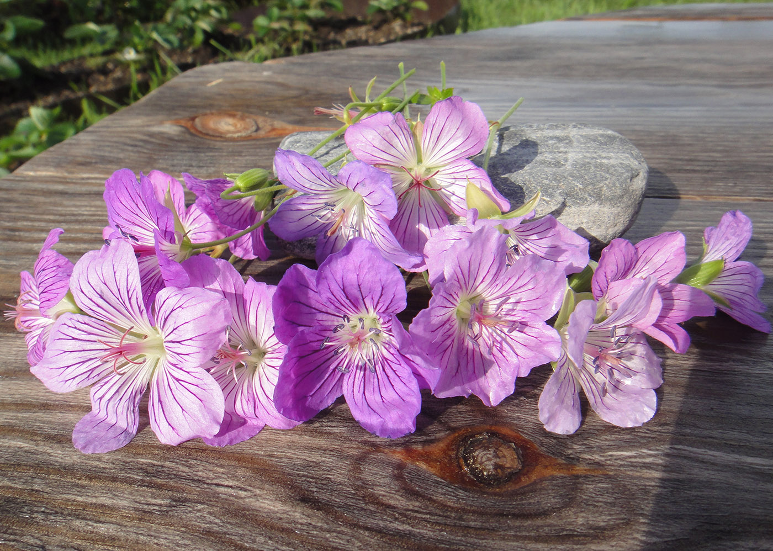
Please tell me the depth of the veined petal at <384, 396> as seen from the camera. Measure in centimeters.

Around 13.6 cm

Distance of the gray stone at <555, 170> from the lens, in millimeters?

Around 182 mm

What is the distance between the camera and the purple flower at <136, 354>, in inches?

Around 5.6 in

